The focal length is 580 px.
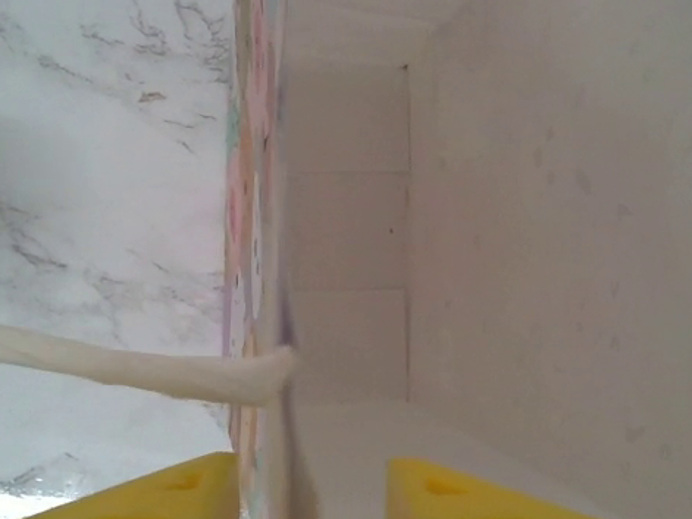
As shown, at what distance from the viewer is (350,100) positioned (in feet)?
1.143

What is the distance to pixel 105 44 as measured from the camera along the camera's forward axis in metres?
0.316

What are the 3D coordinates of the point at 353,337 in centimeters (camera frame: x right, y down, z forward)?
(0.4, 4.6, 34.5)

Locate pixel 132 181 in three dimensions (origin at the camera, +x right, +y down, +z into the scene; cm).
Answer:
(-12.0, -4.4, 31.8)

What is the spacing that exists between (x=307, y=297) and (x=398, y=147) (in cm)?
10.6

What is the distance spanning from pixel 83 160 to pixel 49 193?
2.5cm

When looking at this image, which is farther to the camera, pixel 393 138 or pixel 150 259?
pixel 393 138

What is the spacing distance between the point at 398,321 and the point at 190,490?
28.0cm

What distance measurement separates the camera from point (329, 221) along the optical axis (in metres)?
0.344

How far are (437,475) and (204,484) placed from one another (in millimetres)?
33

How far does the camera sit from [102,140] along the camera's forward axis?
1.031 feet

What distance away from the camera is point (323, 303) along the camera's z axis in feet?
1.124

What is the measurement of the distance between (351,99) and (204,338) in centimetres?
16.6

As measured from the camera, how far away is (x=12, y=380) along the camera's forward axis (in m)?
0.298

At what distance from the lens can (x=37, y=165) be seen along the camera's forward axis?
0.305 metres

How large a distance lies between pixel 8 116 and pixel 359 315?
22.5cm

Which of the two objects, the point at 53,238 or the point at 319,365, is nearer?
the point at 53,238

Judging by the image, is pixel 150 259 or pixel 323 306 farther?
pixel 323 306

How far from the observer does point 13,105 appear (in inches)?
11.91

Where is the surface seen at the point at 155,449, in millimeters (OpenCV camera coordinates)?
(-107, 106, 316)

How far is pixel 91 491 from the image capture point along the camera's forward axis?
12.06 inches
